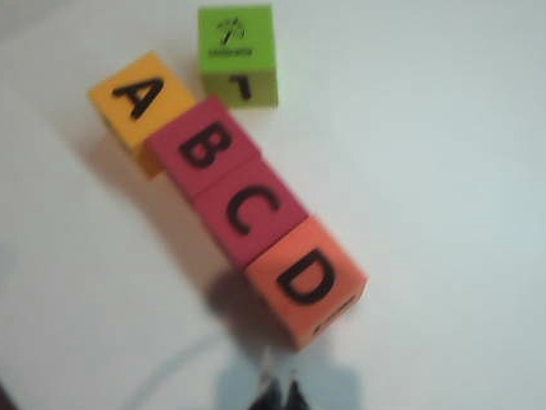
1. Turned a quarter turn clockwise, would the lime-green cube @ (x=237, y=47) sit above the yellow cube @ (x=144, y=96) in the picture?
No.
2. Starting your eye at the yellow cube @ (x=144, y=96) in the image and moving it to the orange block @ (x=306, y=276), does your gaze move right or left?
Right.
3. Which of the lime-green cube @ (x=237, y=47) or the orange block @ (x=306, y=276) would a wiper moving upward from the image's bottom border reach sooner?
The orange block.
